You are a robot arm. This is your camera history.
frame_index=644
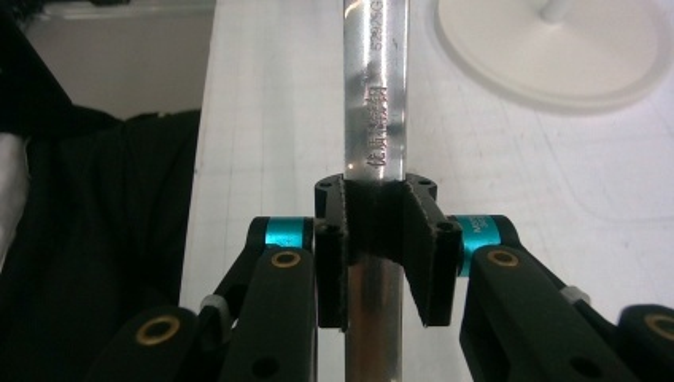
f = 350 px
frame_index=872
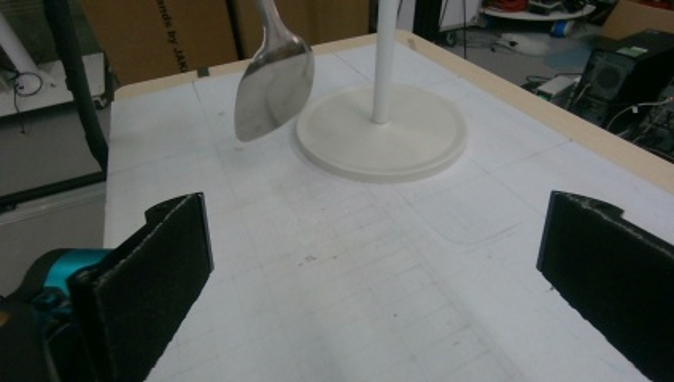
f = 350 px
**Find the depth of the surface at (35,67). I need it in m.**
2.051

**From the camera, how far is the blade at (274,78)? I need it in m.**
0.294

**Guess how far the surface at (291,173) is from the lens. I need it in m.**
0.376

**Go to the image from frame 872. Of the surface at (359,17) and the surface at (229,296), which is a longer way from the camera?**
surface at (359,17)

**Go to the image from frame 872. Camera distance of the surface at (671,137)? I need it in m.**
1.347

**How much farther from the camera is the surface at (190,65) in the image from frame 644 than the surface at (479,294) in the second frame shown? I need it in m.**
0.965

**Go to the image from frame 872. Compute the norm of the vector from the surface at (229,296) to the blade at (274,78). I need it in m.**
0.182

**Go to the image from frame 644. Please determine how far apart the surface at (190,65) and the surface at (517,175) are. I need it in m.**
1.247

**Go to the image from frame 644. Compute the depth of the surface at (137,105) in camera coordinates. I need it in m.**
1.146

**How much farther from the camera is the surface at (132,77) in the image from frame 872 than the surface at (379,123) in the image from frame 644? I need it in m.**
1.813

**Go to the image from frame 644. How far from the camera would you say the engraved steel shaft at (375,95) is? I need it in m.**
0.098

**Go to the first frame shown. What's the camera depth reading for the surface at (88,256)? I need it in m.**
0.340

